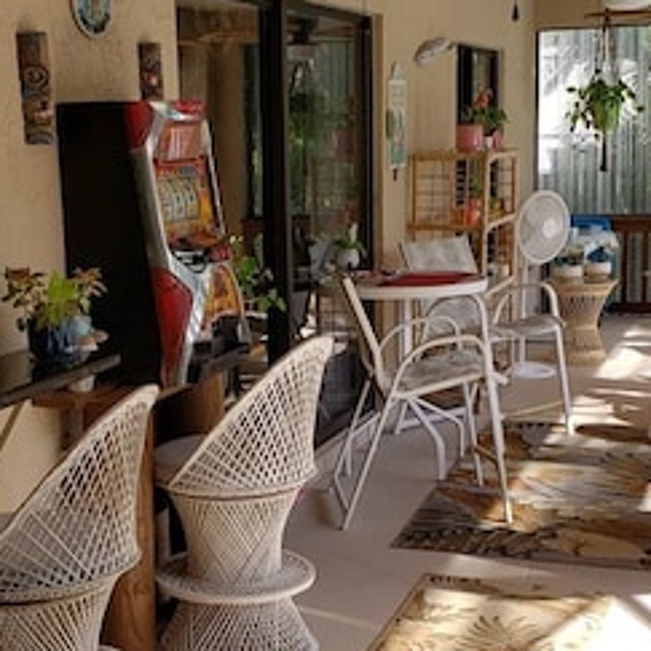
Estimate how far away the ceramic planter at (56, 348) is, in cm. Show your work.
Opposite edges: (28, 348), (94, 331)
Real size ≈ 17.3 cm
Size in the image = √((94 − 28)² + (348 − 331)²) = 68 px
Focal length ≈ 1260 px
Distance from the camera = focal length × real size ÷ size in the image = 1260 × 17.3 ÷ 68 = 320.6 cm
